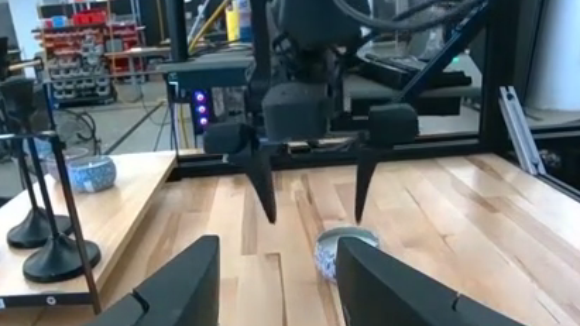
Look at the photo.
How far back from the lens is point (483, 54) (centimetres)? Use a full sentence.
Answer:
The z-distance from the camera to point (483, 54) is 97.0 centimetres.
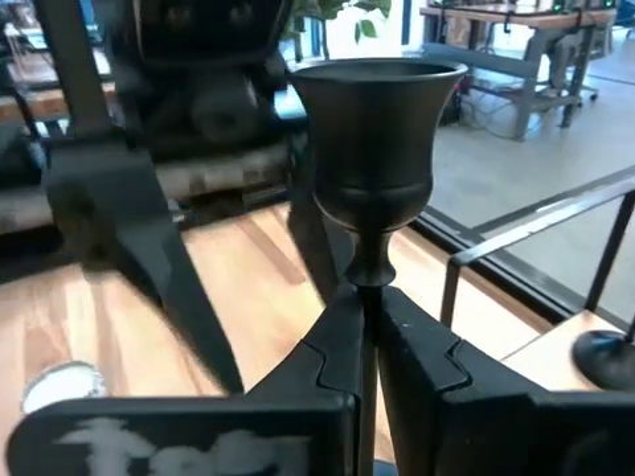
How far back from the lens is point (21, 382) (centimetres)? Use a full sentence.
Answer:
The z-distance from the camera to point (21, 382) is 42.5 centimetres.
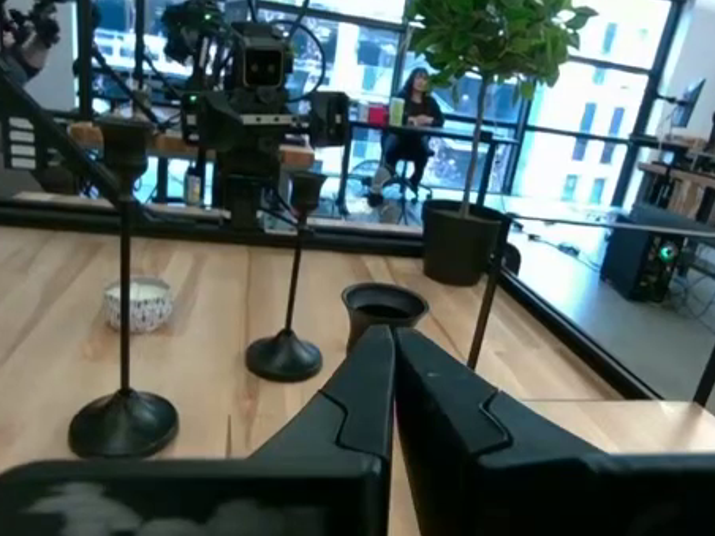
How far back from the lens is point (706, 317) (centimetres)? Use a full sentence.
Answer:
The z-distance from the camera to point (706, 317) is 320.5 centimetres.
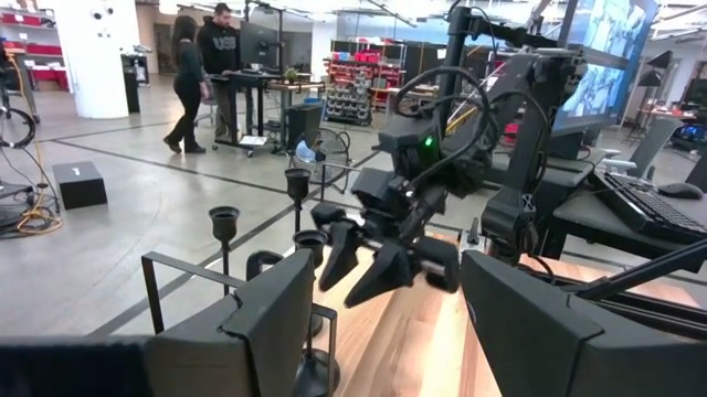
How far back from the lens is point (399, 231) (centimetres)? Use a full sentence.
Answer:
The z-distance from the camera to point (399, 231) is 39.9 centimetres.
